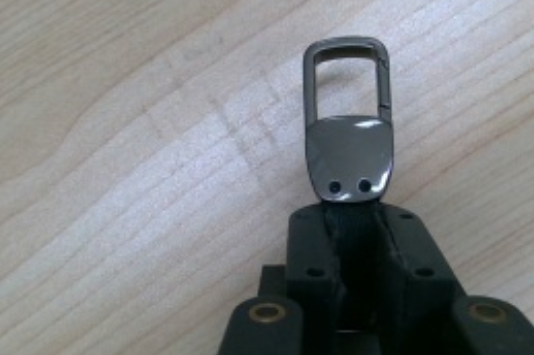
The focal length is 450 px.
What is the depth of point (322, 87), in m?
0.129
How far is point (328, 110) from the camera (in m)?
0.130
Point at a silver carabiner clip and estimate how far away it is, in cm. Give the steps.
Location: (349, 139)
Opposite edges: (345, 37), (351, 200)
Apparent size = sqrt((351 - 345)^2 + (200 - 37)^2) = 163 px
Real size: about 3.4 cm
Distance = focal length * real size / apparent size = 450 * 3.4 / 163 = 9.4 cm
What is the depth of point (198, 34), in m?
0.128
